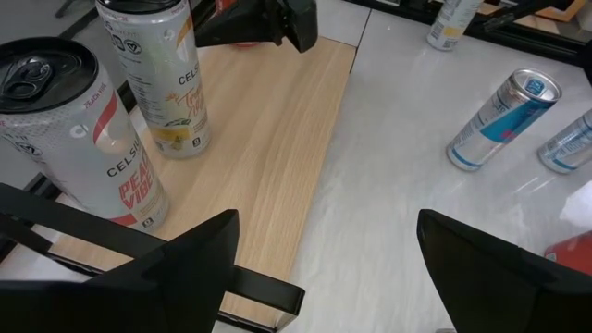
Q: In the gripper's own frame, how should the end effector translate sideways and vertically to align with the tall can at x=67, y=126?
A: 12.2 cm left, 2.6 cm up
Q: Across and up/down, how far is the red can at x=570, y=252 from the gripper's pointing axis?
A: 28.1 cm right, 13.8 cm down
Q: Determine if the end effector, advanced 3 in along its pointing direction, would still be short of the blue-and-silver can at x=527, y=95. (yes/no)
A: Yes
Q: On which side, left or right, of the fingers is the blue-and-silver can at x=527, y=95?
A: Right
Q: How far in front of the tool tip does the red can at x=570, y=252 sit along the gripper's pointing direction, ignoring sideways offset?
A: 17.3 cm
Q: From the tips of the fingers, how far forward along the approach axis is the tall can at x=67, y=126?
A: 4.5 cm
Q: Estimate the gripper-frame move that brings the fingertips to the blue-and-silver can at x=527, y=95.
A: 22.7 cm right, 2.3 cm up, 21.9 cm forward
